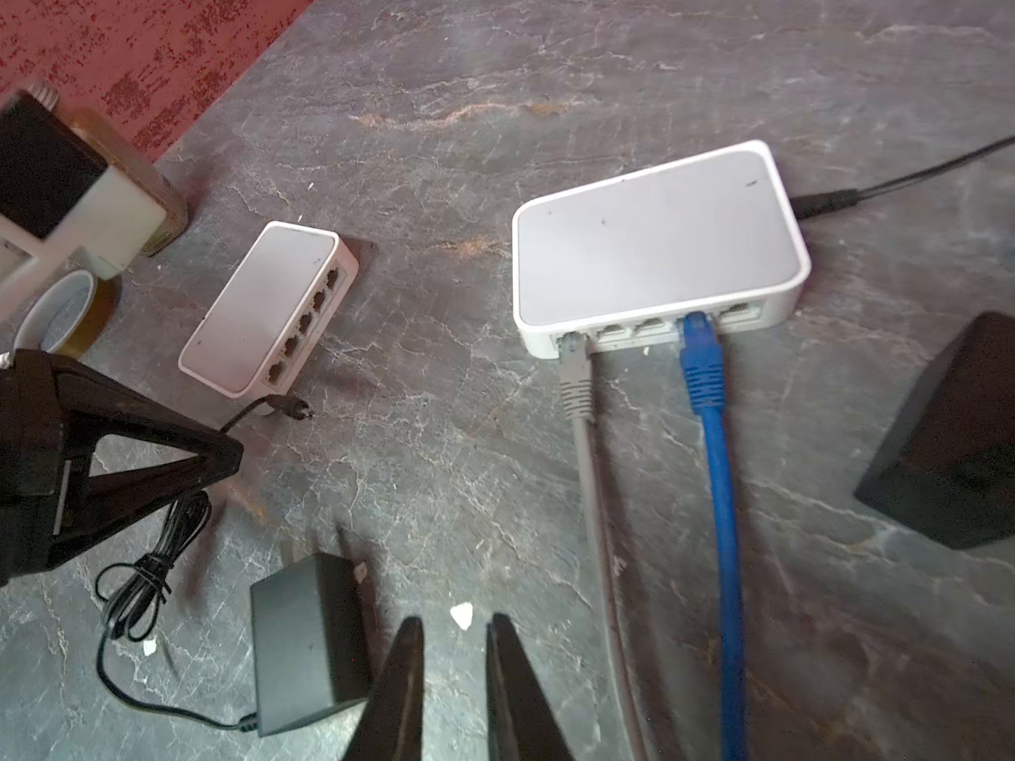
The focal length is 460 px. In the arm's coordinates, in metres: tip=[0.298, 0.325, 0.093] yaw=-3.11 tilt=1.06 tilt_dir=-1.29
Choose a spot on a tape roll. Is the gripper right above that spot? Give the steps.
Tape roll: pixel (64, 311)
Where the gripper would land: (533, 654)
Gap right in the picture ≈ -0.355 m
Gap up in the picture ≈ 0.231 m
Picture right, in the arm's axes = (cos(yaw), sin(yaw)) = (cos(-3.11), sin(-3.11)) = (-1.000, -0.032)
Picture up, in the arm's axes = (-sin(yaw), cos(yaw)) = (0.032, -1.000)
Move = gap right × picture right + gap up × picture up = -0.355 × (-1.000, -0.032) + 0.231 × (0.032, -1.000) = (0.362, -0.220) m
Target = tip + move = (0.298, 0.325) + (0.362, -0.220) = (0.660, 0.105) m
Distance to move = √(0.362² + (-0.220)²) = 0.424 m
Lined up (within 0.02 m)? 0.424 ≥ 0.02, so no
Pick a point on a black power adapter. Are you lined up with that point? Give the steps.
Black power adapter: pixel (308, 642)
Where the gripper would land: (533, 654)
Gap right in the picture ≈ -0.077 m
Gap up in the picture ≈ 0.004 m
Picture right, in the arm's axes = (cos(yaw), sin(yaw)) = (cos(-3.11), sin(-3.11)) = (-1.000, -0.032)
Picture up, in the arm's axes = (-sin(yaw), cos(yaw)) = (0.032, -1.000)
Move = gap right × picture right + gap up × picture up = -0.077 × (-1.000, -0.032) + 0.004 × (0.032, -1.000) = (0.077, -0.002) m
Target = tip + move = (0.298, 0.325) + (0.077, -0.002) = (0.375, 0.323) m
Distance to move = √(0.077² + (-0.002)²) = 0.077 m
Lined up (within 0.02 m)? 0.077 ≥ 0.02, so no
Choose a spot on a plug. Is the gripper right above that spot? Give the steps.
Plug: pixel (290, 409)
Where the gripper would land: (533, 654)
Gap right in the picture ≈ -0.115 m
Gap up in the picture ≈ 0.106 m
Picture right, in the arm's axes = (cos(yaw), sin(yaw)) = (cos(-3.11), sin(-3.11)) = (-1.000, -0.032)
Picture up, in the arm's axes = (-sin(yaw), cos(yaw)) = (0.032, -1.000)
Move = gap right × picture right + gap up × picture up = -0.115 × (-1.000, -0.032) + 0.106 × (0.032, -1.000) = (0.118, -0.102) m
Target = tip + move = (0.298, 0.325) + (0.118, -0.102) = (0.416, 0.223) m
Distance to move = √(0.118² + (-0.102)²) = 0.156 m
Lined up (within 0.02 m)? 0.156 ≥ 0.02, so no
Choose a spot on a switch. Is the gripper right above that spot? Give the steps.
Switch: pixel (270, 311)
Where the gripper would land: (533, 654)
Gap right in the picture ≈ -0.125 m
Gap up in the picture ≈ 0.157 m
Picture right, in the arm's axes = (cos(yaw), sin(yaw)) = (cos(-3.11), sin(-3.11)) = (-1.000, -0.032)
Picture up, in the arm's axes = (-sin(yaw), cos(yaw)) = (0.032, -1.000)
Move = gap right × picture right + gap up × picture up = -0.125 × (-1.000, -0.032) + 0.157 × (0.032, -1.000) = (0.130, -0.153) m
Target = tip + move = (0.298, 0.325) + (0.130, -0.153) = (0.428, 0.172) m
Distance to move = √(0.130² + (-0.153)²) = 0.201 m
Lined up (within 0.02 m)? 0.201 ≥ 0.02, so no
